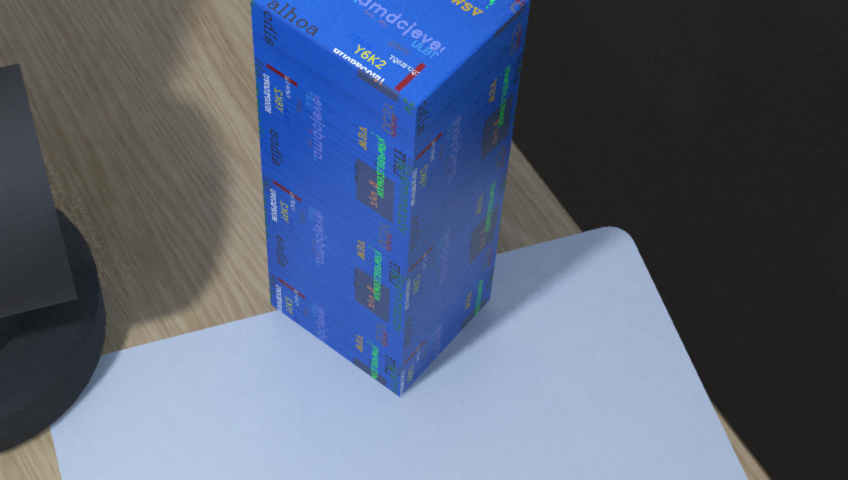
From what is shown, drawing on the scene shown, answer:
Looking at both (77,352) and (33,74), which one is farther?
(33,74)

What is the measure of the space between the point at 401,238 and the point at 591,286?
0.17m

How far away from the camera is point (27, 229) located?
649 millimetres

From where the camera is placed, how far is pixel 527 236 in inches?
31.92

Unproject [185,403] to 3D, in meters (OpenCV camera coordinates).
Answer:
(-0.107, 0.073, 0.751)

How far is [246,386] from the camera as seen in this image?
758 mm

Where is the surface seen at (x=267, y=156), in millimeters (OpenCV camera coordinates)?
(-64, -34, 684)

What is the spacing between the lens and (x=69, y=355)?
72.5cm

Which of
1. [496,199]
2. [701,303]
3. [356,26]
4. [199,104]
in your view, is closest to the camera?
[356,26]

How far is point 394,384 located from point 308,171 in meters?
0.13

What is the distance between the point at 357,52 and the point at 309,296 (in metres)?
0.18

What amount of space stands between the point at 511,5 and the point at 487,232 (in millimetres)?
142

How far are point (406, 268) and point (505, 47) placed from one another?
0.335ft

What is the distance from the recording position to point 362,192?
65.2 cm

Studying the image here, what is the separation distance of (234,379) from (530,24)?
70.7 cm

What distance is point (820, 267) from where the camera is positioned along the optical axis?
3.777 feet

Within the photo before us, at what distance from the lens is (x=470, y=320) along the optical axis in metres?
0.78

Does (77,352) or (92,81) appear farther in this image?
(92,81)

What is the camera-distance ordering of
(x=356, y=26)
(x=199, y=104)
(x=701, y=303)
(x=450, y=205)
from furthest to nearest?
(x=701, y=303)
(x=199, y=104)
(x=450, y=205)
(x=356, y=26)

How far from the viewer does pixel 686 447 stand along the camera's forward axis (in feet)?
2.46

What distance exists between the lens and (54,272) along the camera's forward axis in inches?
26.14

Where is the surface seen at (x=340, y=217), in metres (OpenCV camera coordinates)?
(-0.034, -0.009, 0.678)
